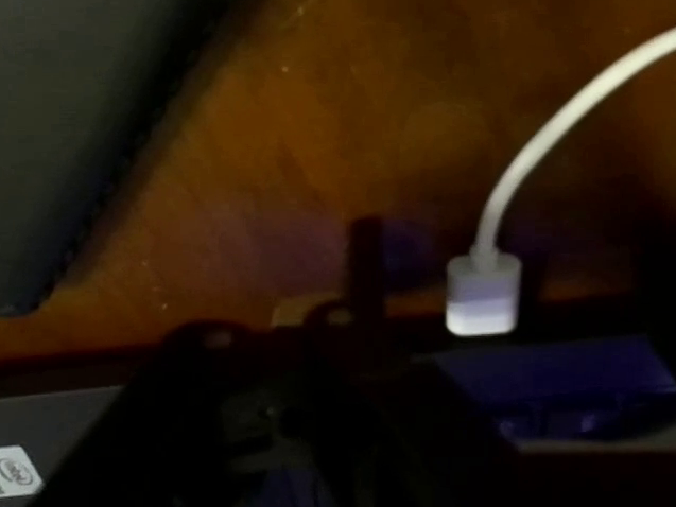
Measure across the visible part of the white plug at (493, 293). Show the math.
Actual size ≈ 1.5 cm
Edge pixels: (447, 292), (519, 295)
Size in pixels = √((519 - 447)² + (295 - 292)²) = 72 px
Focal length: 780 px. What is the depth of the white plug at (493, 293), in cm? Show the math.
Distance from the camera = focal length × actual size / size in pixels = 780 × 1.5 / 72 = 16.2 cm
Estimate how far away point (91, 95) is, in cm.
12.8
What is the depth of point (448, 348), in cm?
16.3
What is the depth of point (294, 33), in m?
0.135
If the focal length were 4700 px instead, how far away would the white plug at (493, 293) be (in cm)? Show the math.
Distance from the camera = focal length × actual size / size in pixels = 4700 × 1.5 / 72 = 97.9 cm
